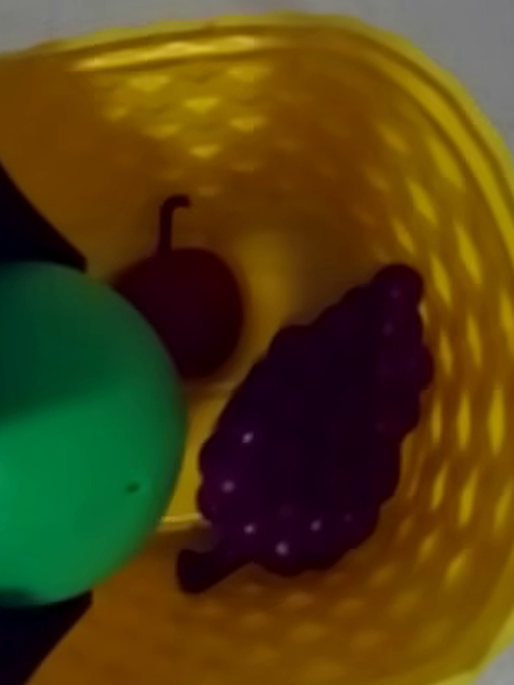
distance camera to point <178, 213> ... 25.1 centimeters.
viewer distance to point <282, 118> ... 21.1 centimeters.
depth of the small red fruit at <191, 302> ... 23.0 centimeters.
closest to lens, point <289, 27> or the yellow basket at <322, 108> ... Point <289, 27>.
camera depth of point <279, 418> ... 21.3 centimeters.
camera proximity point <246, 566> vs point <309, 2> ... Point <246, 566>.
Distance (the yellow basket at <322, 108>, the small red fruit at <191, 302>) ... 8.2 centimeters.
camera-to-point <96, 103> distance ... 19.6 centimeters.
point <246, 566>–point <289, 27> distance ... 17.7 centimeters.
